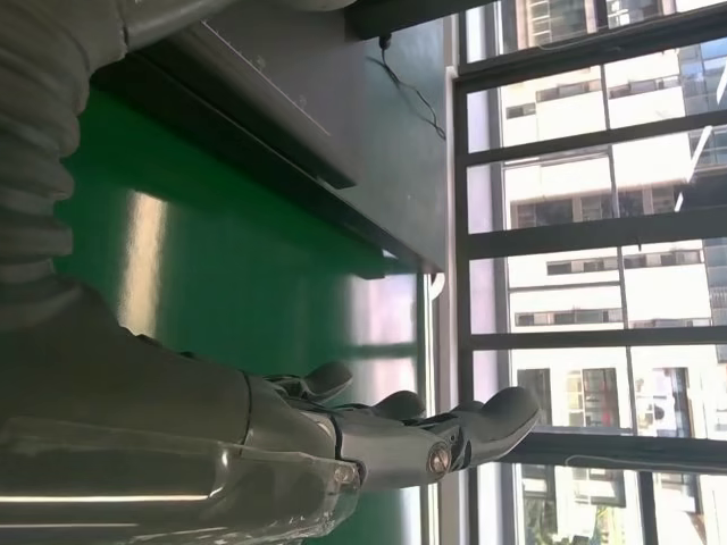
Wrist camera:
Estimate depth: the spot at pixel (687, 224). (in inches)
106.9in.
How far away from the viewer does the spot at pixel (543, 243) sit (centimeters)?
315.3cm.
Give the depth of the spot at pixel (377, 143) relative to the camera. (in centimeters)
59.8cm.
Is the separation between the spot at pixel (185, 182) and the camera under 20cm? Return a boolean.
False
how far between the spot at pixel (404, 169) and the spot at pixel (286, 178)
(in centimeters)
24.6cm.
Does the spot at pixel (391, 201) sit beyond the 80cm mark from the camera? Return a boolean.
False
